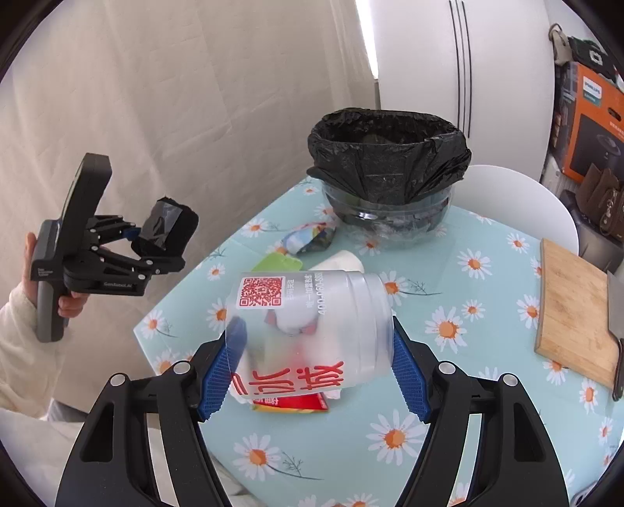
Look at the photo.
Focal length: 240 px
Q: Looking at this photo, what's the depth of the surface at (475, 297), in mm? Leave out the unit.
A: 291
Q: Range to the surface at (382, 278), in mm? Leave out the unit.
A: 352
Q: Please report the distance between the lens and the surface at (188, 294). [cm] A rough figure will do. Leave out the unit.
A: 40
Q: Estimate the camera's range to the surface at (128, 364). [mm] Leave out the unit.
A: 551
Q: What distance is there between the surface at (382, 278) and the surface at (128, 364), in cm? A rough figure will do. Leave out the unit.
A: 79
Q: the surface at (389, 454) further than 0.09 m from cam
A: yep
